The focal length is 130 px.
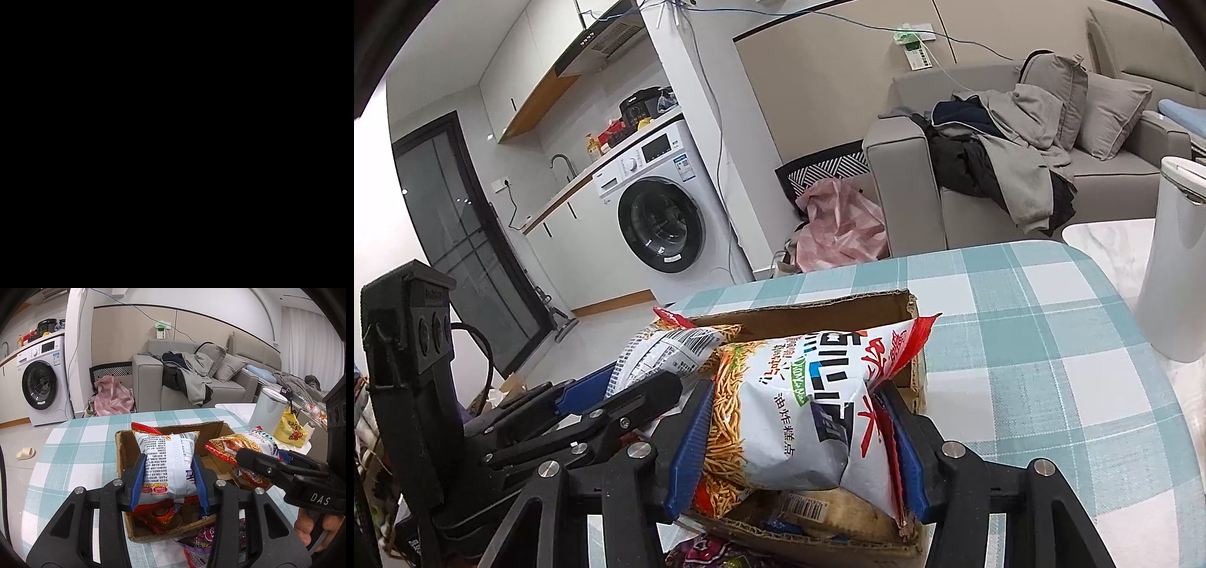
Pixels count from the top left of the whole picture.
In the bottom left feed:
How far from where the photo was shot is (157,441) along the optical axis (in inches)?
5.11

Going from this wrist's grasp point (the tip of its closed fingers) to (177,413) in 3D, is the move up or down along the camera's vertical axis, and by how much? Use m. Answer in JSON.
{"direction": "up", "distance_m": 0.068}

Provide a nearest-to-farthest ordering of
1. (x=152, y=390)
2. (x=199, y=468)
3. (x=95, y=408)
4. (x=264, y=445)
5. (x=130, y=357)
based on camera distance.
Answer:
(x=199, y=468), (x=264, y=445), (x=152, y=390), (x=95, y=408), (x=130, y=357)

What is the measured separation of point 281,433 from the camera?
0.54 meters

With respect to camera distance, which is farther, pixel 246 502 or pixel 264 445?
pixel 264 445

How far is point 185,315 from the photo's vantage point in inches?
53.13

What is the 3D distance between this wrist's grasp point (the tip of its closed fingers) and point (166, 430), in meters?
0.11

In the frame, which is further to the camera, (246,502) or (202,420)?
(202,420)

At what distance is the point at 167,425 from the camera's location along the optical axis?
438mm

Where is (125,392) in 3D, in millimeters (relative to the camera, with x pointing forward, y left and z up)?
(1522, 529, 363)

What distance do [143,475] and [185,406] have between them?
3.495 ft

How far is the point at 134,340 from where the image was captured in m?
1.39

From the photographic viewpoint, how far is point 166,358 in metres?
1.22

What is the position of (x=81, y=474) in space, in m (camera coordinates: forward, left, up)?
(0.240, 0.201, -0.119)

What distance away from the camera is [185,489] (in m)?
0.10

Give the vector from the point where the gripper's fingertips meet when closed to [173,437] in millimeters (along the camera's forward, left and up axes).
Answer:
(7, -4, 20)

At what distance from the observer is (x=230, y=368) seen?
4.369 feet

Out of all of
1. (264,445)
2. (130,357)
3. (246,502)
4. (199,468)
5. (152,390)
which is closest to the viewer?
(246,502)

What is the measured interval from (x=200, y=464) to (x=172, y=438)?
4.4 centimetres

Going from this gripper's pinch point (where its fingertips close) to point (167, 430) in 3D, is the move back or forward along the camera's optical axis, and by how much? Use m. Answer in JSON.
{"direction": "forward", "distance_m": 0.104}

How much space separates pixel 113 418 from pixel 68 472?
0.25 m

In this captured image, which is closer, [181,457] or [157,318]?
[181,457]

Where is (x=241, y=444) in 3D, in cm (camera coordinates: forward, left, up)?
(11.8, -7.2, -2.2)

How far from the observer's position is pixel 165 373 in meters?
1.00

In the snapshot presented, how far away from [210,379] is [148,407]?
694mm

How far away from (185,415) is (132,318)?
5.037 feet

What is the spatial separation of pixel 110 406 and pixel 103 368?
57.2 cm
